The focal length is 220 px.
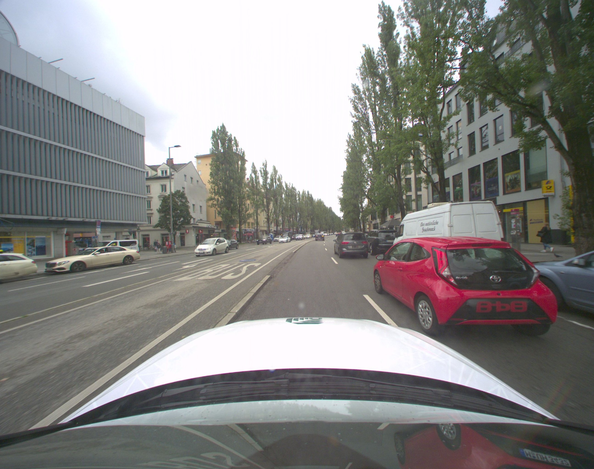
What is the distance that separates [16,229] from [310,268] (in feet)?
102

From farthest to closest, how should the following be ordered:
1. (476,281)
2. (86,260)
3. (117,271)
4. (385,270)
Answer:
(86,260) → (117,271) → (385,270) → (476,281)

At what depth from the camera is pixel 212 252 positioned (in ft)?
66.0

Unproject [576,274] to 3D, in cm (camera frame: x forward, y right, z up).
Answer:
(382, 473, -70)

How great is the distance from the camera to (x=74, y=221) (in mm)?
25736

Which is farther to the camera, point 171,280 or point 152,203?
point 152,203

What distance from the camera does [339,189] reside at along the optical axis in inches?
2094

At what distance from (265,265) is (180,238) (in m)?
43.8

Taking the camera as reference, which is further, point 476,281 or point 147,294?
point 147,294

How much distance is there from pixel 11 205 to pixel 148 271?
21.9 meters

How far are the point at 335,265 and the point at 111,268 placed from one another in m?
14.3

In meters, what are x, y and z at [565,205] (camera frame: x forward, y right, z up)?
(8.45, 10.06, 1.02)

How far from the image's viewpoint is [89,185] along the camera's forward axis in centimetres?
2716

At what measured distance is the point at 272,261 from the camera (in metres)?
11.8

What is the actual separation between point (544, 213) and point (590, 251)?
1890cm

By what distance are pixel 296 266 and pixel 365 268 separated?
313 cm

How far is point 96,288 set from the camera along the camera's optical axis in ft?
24.9

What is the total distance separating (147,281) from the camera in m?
7.77

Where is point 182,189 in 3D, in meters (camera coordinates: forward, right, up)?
(50.08, -26.79, 9.78)

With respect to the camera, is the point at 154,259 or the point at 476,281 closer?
the point at 476,281

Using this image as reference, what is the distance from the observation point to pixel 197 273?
8.86 m

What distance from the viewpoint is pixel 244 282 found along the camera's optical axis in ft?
22.0

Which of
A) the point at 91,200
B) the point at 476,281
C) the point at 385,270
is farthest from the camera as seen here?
the point at 91,200
